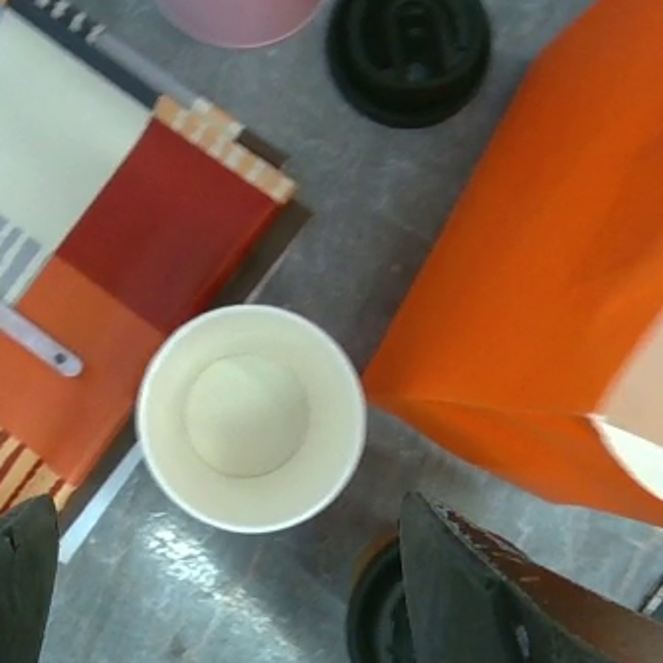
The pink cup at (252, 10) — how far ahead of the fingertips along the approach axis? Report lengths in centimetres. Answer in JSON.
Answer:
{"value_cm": 31.6}
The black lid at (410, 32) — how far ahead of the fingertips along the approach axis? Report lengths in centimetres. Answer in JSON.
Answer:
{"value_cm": 32.7}
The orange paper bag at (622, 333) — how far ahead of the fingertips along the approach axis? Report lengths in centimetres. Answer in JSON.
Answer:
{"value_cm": 3.5}
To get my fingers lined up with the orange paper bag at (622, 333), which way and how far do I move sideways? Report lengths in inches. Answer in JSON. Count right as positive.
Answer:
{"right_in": 3.3}
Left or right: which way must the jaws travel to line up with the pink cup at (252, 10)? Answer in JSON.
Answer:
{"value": "right"}
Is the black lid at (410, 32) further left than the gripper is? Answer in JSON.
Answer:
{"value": false}
